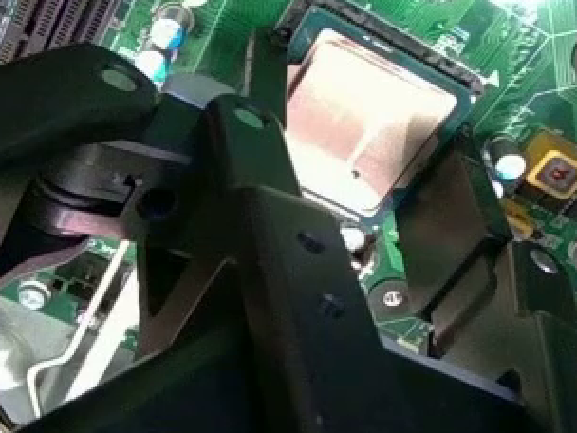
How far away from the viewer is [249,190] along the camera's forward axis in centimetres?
9.3

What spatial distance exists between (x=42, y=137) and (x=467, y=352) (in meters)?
0.069

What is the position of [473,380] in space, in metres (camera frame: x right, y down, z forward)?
(0.023, 0.020, 0.093)

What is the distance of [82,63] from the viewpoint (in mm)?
104

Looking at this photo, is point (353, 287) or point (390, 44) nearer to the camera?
point (353, 287)

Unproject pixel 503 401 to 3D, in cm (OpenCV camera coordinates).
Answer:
(2.6, 2.2, 9.1)

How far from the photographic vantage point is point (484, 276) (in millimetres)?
123

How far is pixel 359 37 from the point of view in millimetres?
138

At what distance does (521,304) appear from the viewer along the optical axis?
0.109 m

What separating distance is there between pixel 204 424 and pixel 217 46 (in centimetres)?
9.4

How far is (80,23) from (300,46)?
0.141 ft

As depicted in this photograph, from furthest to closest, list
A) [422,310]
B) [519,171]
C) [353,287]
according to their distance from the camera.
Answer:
[519,171]
[422,310]
[353,287]

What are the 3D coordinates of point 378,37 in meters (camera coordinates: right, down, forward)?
(0.017, -0.034, 0.141)

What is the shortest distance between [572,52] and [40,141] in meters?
0.106

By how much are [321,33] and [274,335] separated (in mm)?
77

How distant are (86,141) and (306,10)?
60 millimetres

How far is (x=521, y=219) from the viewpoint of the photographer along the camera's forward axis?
0.164m

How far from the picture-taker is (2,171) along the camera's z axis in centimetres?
8.5

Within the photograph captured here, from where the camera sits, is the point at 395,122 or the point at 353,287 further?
the point at 395,122

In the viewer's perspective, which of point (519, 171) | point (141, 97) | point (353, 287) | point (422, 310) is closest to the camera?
point (353, 287)

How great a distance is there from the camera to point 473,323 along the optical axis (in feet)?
0.392

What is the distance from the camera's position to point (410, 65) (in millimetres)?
141

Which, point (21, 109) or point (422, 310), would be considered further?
point (422, 310)
